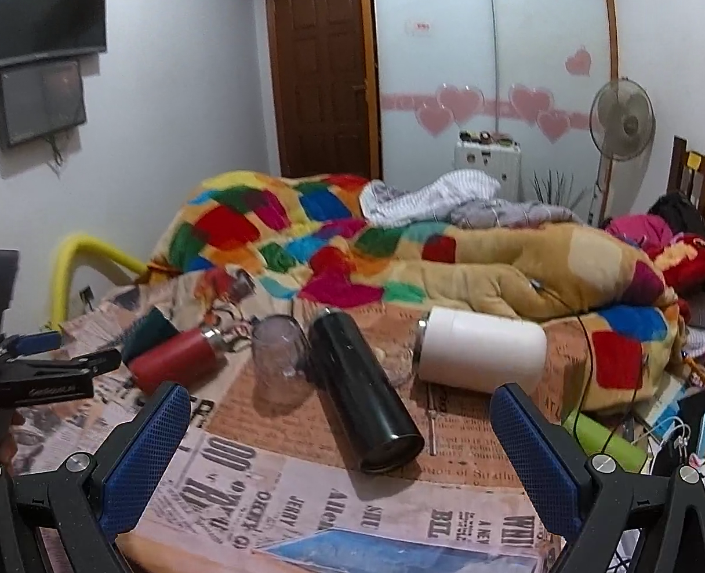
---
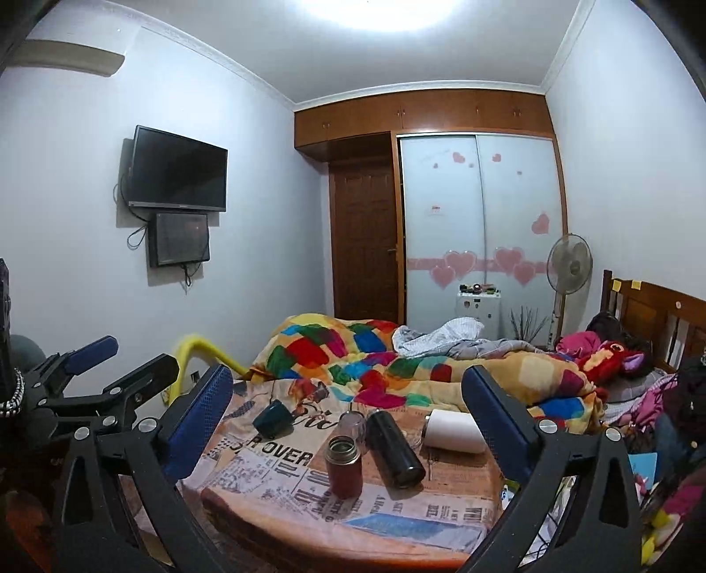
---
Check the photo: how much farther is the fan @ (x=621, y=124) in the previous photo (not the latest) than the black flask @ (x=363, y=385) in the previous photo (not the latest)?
about 0.888m

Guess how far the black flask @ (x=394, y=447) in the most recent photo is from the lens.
about 0.451m

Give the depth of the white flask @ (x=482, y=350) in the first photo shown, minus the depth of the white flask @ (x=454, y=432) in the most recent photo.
-0.114m

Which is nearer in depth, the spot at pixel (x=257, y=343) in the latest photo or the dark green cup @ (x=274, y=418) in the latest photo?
the dark green cup @ (x=274, y=418) in the latest photo

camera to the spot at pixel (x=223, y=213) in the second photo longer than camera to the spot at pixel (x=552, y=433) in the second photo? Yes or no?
yes

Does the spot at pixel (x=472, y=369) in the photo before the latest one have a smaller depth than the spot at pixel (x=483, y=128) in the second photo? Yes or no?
yes

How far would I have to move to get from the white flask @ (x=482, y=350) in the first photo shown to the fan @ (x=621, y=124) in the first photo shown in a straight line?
about 1.673m

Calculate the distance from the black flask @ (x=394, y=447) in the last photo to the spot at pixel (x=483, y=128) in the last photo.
about 2.532m

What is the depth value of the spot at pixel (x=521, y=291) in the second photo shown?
about 2.003m

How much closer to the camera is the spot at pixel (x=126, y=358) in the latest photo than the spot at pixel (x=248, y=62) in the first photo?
1.335m

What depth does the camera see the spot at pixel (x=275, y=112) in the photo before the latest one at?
about 2.731m

